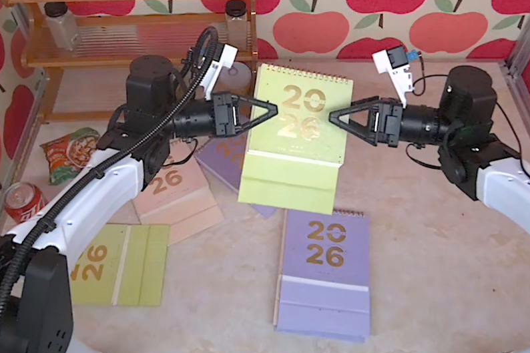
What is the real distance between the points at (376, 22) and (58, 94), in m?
0.791
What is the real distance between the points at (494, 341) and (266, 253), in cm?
41.2
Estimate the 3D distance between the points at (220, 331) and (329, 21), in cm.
72.4
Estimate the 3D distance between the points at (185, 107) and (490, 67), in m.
0.919
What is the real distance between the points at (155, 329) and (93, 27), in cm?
70.6
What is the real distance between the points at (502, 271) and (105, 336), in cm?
71.2
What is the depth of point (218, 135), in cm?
68.4
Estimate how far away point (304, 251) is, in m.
0.868
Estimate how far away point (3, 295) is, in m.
0.422
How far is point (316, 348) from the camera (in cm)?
81.2
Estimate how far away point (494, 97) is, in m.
0.637
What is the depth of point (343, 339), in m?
0.820
